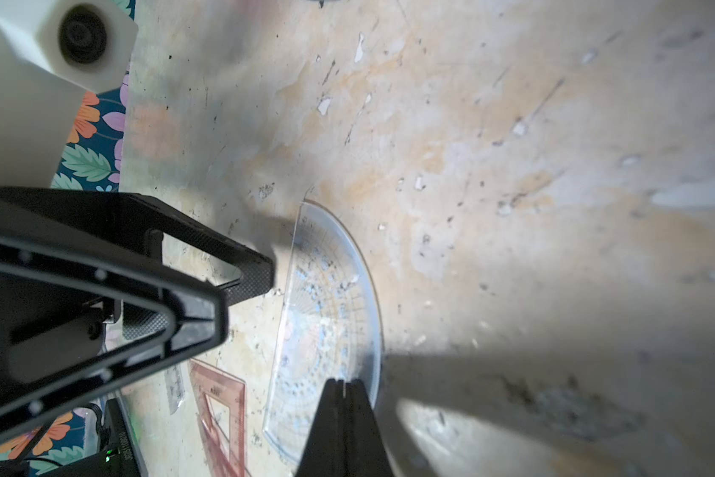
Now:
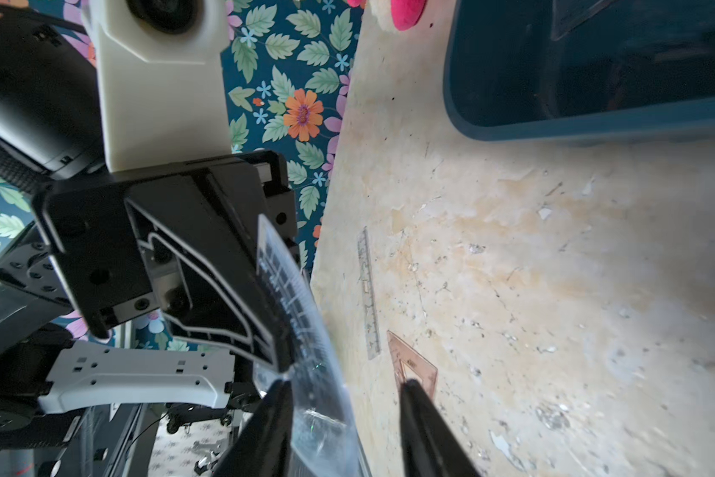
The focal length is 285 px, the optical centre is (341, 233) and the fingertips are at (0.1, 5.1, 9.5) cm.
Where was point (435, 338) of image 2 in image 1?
[238, 338]
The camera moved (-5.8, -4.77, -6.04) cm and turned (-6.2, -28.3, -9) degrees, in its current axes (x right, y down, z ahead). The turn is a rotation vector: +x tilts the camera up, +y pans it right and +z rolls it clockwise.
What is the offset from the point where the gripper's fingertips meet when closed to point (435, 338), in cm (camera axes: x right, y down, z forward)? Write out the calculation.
In image 1: (238, 338)
Lens distortion: small
Corrected for the turn = (238, 338) rotated by (6.2, 28.3, 9) degrees = (372, 294)
Parallax in x = 372 - 435 = -63 px
Pixels from centre = 372 - 341 = 31 px
Depth = (focal length * move right - pixels from centre * move ahead) / parallax = (285 * (-5.8) - 31 * (-6.04)) / (-63) = (-1653 - (-187.24)) / (-63) = -1465.76 / (-63) = 23.3 cm
Right of the camera ~ 7.6 cm
Down from the camera ~ 8.0 cm
From the fingertips = (right, down, depth) - fingertips = (7.6, 8.0, 23.3) - (0.1, 5.1, 9.5) = (7.5, 2.9, 13.8) cm
Would closing now pinch that exact spot? no
